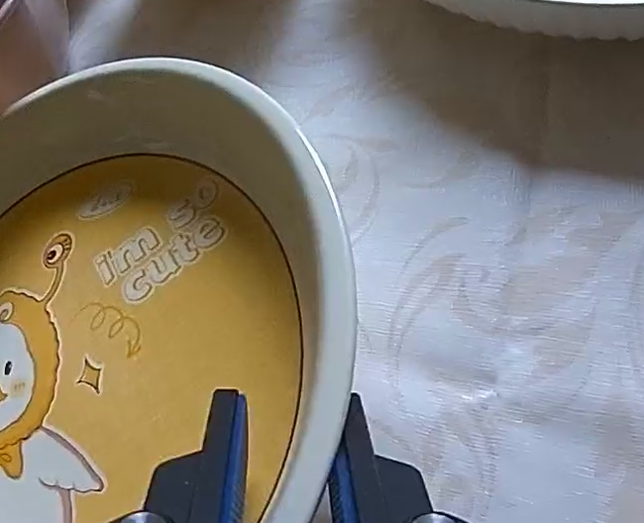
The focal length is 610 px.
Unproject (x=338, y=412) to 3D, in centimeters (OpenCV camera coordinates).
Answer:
(0.3, 2.5, 10.1)

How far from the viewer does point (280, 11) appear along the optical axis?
0.22m

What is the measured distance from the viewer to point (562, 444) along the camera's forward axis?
12.1cm

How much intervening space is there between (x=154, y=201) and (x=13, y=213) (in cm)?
6.4

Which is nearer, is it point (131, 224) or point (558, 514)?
point (558, 514)

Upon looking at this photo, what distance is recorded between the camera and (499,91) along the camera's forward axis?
16.9 centimetres

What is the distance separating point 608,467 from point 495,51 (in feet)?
0.41

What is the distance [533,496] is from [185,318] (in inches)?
3.69

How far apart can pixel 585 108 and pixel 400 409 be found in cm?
9.7

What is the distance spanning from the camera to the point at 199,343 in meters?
0.15

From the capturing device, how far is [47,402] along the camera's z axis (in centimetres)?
15.6

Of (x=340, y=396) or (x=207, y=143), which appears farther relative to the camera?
(x=207, y=143)

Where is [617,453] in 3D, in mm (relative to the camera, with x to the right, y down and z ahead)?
(64, 41, 115)

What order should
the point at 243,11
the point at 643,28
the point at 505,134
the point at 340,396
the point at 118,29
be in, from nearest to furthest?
the point at 340,396
the point at 643,28
the point at 505,134
the point at 243,11
the point at 118,29

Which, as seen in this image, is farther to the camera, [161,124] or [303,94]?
[303,94]

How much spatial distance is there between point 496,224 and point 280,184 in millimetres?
55

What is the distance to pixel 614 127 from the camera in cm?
15.1

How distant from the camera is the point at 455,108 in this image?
0.17 metres

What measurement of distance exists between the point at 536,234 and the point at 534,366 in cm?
3.4

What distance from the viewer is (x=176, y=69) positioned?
15.9cm

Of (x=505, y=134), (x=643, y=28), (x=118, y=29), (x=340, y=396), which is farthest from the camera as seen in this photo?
(x=118, y=29)

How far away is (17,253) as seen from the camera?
0.613 feet

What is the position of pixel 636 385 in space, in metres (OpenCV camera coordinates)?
(0.070, 0.027, 0.120)
